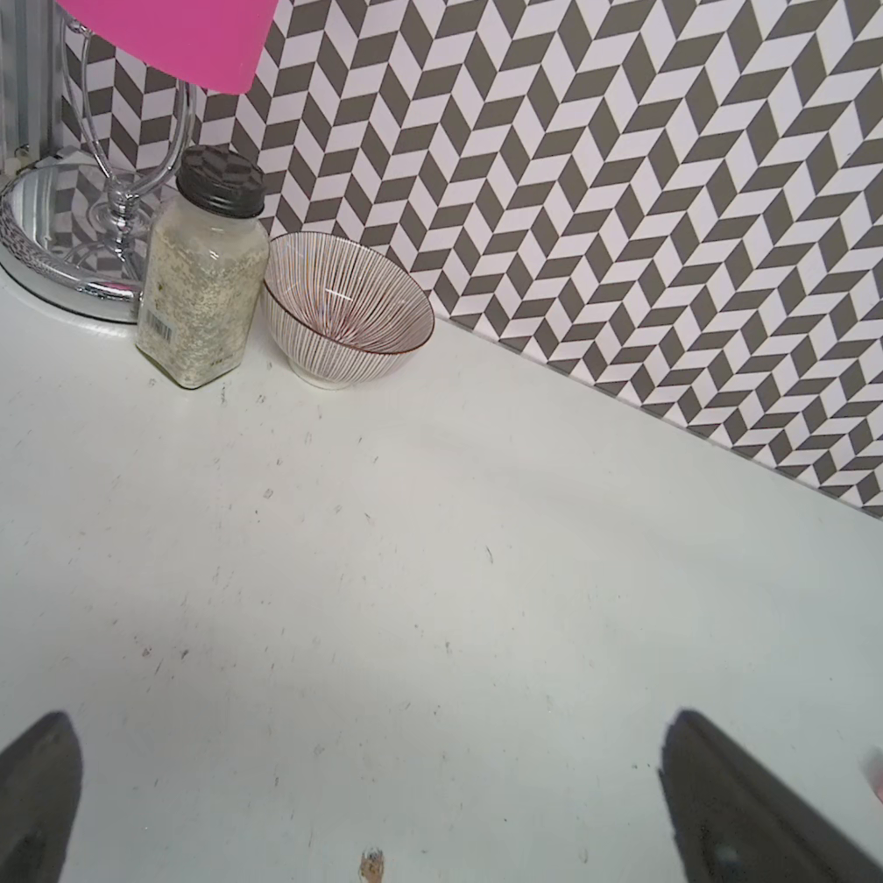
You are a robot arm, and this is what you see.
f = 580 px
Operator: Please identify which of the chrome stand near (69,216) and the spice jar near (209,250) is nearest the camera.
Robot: the spice jar
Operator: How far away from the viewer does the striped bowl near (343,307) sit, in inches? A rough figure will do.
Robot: approx. 16 inches
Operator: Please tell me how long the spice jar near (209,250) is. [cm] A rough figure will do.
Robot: approx. 12 centimeters
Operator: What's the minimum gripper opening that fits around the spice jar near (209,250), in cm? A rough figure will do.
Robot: approx. 6 centimeters
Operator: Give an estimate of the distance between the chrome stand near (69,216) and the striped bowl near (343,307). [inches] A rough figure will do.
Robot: approx. 7 inches
